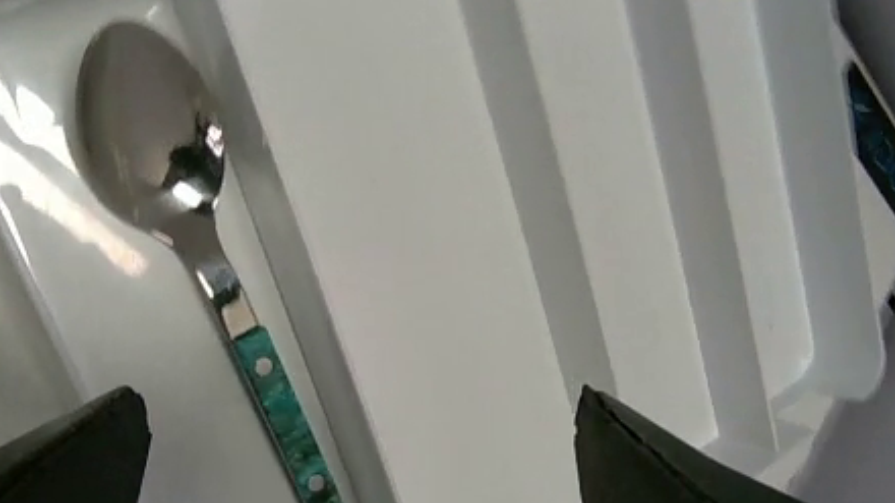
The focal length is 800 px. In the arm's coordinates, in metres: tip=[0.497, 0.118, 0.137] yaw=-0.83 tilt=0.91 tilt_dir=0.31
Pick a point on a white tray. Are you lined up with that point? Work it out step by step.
White tray: pixel (529, 88)
Where the gripper would land if lowered straight down: (192, 341)
Gap right in the picture ≈ 0.116 m
Gap up in the picture ≈ 0.088 m
Picture right, in the arm's axes = (cos(yaw), sin(yaw)) = (cos(-0.83), sin(-0.83)) = (0.675, -0.738)
Picture up, in the arm's axes = (-sin(yaw), cos(yaw)) = (0.738, 0.675)
Move = gap right * picture right + gap up * picture up = 0.116 * (0.675, -0.738) + 0.088 * (0.738, 0.675) = (0.143, -0.026) m
New position = tip + move = (0.497, 0.118) + (0.143, -0.026) = (0.640, 0.092) m
Distance to move = sqrt(0.143^2 + (-0.026)^2) = 0.145 m
Lined up (within 0.02 m)? 0.145 >= 0.02, so no
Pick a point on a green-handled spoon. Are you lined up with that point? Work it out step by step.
Green-handled spoon: pixel (151, 143)
Where the gripper would land if lowered straight down: (192, 341)
Gap right in the picture ≈ -0.015 m
Gap up in the picture ≈ 0.060 m
Picture right, in the arm's axes = (cos(yaw), sin(yaw)) = (cos(-0.83), sin(-0.83)) = (0.675, -0.738)
Picture up, in the arm's axes = (-sin(yaw), cos(yaw)) = (0.738, 0.675)
Move = gap right * picture right + gap up * picture up = -0.015 * (0.675, -0.738) + 0.060 * (0.738, 0.675) = (0.034, 0.052) m
New position = tip + move = (0.497, 0.118) + (0.034, 0.052) = (0.531, 0.170) m
Distance to move = sqrt(0.034^2 + 0.052^2) = 0.062 m
Lined up (within 0.02 m)? 0.062 >= 0.02, so no
